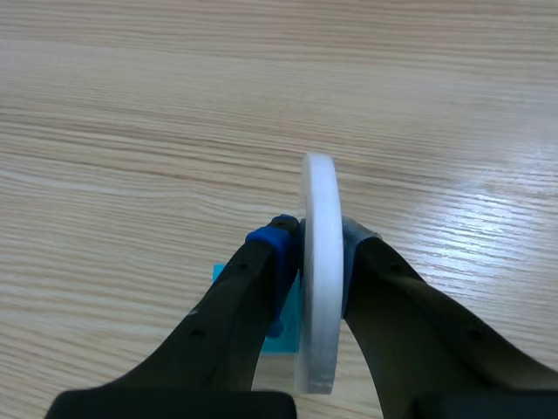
Can you estimate how far the thin white disc at pixel <320, 193> is from the spot at <12, 273>? roughly 16.1 cm
Estimate the distance between the camera and the thin white disc at pixel <320, 193>. roughly 12.0 cm
Are the camera and the spot at <27, 122> more than 40 cm apart? nope
